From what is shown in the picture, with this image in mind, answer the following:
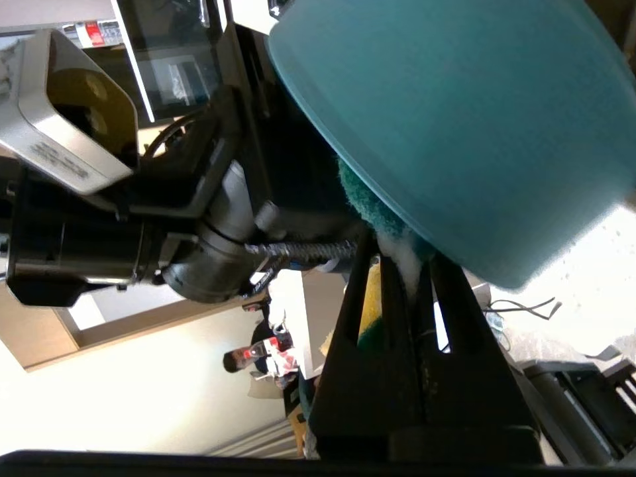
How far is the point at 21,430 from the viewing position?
3.855 m

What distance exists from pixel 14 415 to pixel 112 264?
14.757 ft

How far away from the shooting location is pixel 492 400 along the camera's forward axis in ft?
0.244

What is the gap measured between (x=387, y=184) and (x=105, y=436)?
524.2cm

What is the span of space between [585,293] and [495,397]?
0.849ft

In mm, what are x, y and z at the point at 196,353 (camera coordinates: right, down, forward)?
(-1204, 1163, 4420)

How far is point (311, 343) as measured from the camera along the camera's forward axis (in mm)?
1770

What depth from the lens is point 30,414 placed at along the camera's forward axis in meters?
3.960

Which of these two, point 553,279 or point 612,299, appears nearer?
point 612,299

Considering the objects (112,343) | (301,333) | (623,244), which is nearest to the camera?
(623,244)

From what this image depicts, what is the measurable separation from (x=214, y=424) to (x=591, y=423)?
193.85 inches

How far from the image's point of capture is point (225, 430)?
4.946 meters

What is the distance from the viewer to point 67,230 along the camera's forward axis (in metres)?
0.264

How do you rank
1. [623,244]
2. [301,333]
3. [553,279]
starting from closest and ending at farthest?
[623,244] < [553,279] < [301,333]

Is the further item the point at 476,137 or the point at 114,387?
the point at 114,387

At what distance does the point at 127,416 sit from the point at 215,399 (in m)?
0.849

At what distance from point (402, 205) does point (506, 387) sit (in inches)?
1.65

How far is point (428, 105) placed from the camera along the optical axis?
0.087 m

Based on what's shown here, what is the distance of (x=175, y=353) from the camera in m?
4.341

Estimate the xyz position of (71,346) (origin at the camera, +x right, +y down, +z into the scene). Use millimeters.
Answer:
(-2155, 958, 3964)

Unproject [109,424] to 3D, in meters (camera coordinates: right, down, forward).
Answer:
(-2.051, 1.858, 4.423)

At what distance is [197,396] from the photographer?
15.195 ft

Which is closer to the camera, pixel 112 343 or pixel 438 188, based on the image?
pixel 438 188
